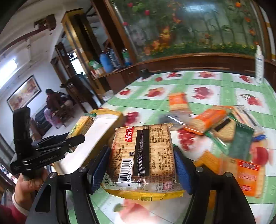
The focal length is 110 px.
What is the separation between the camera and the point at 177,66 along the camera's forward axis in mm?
1182

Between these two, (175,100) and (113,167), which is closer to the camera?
(113,167)

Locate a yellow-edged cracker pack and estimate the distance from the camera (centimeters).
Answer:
(142, 155), 10.6 centimeters

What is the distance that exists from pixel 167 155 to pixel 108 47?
208.6 cm

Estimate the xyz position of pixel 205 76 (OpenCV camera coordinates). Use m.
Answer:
(0.322, -0.176, 0.435)

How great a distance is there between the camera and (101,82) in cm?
215.6

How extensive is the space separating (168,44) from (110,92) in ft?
4.719

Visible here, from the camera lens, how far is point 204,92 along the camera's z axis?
0.345 metres

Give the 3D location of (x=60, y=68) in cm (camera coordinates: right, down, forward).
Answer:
(-330.7, -192.9, 355.1)

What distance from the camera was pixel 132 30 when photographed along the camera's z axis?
3.986 feet

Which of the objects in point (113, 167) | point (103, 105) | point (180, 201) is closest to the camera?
point (113, 167)

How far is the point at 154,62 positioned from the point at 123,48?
547mm

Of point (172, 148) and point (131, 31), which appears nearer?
point (172, 148)

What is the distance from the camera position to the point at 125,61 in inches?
62.03

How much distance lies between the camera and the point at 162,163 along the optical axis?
3.71 inches

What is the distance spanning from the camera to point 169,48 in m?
1.138

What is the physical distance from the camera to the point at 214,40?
0.756 meters

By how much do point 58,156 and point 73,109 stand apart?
12.861 ft
